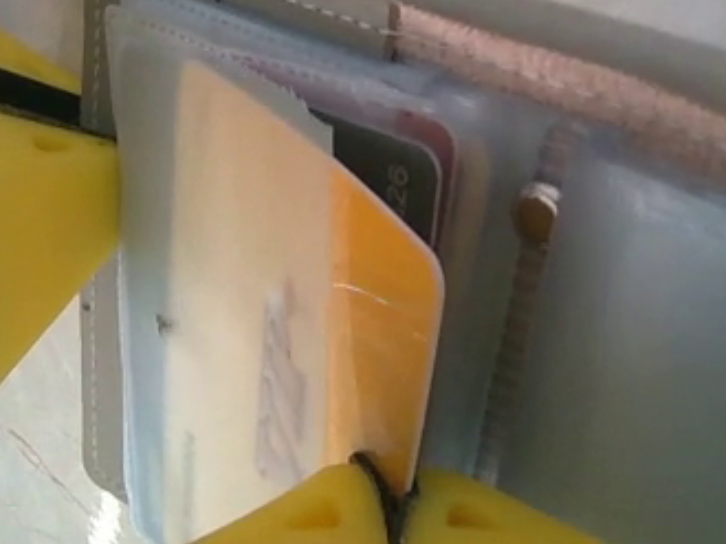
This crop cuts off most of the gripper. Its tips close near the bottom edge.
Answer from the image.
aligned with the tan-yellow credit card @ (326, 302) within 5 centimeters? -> yes
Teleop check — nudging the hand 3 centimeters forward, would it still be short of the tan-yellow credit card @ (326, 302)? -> no
